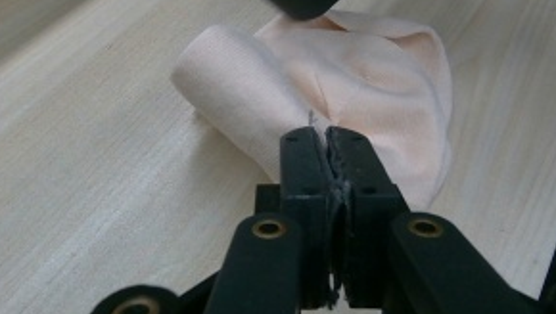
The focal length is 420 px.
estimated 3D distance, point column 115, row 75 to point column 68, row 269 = 7.3 centimetres
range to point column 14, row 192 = 14.0 centimetres
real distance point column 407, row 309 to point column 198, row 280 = 9.0 centimetres
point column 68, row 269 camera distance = 13.4 centimetres
